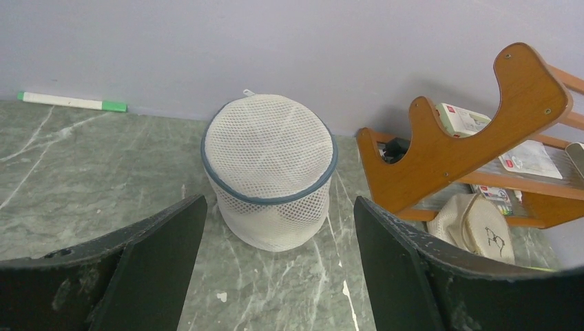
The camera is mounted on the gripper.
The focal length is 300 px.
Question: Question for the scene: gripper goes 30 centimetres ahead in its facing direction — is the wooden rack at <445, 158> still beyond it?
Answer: no

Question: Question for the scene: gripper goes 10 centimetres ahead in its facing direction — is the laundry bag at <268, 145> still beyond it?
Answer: yes

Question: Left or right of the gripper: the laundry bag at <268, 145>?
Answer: left

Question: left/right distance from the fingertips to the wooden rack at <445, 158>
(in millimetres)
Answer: 217 to the right

